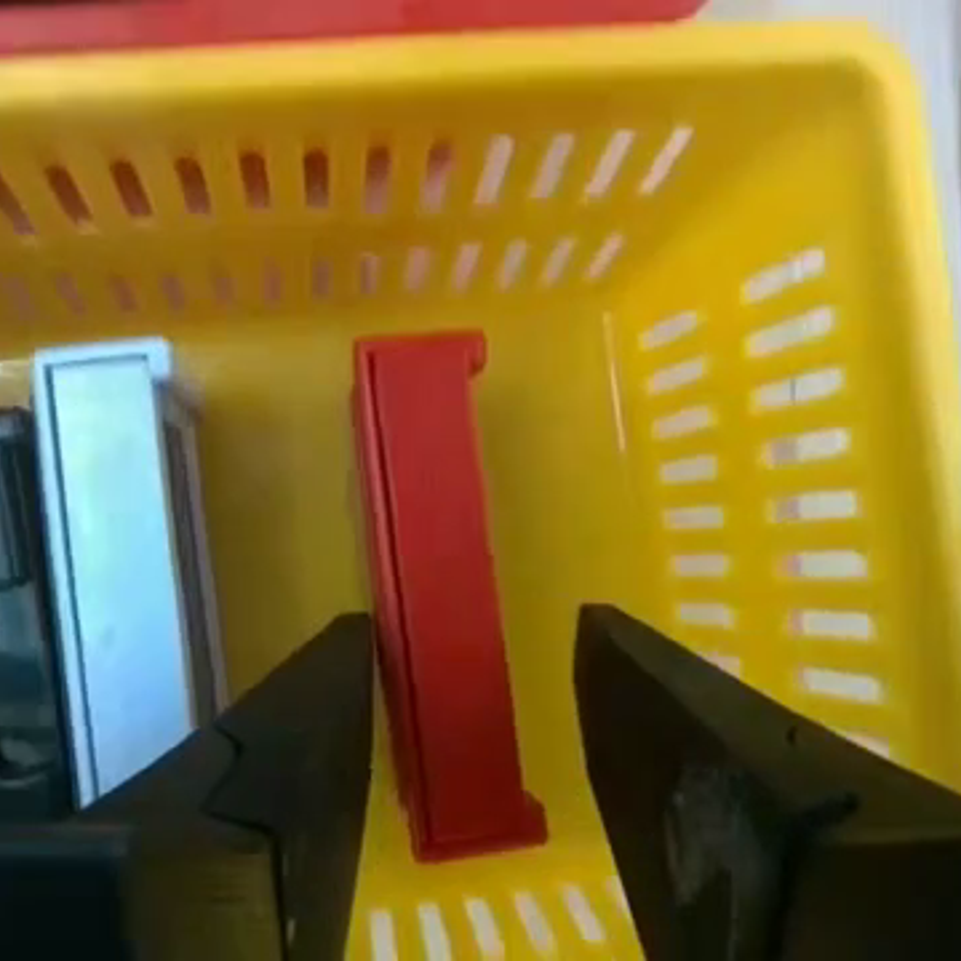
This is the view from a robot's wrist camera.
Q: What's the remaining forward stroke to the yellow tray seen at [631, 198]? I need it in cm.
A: 2.0 centimetres
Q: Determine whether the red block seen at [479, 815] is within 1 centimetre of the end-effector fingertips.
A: No
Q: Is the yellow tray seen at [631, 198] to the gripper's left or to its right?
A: Right
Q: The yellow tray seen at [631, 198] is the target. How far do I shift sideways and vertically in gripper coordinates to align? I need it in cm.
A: Right by 1.9 centimetres, up by 5.3 centimetres
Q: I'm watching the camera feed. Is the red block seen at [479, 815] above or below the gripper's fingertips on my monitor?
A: Below
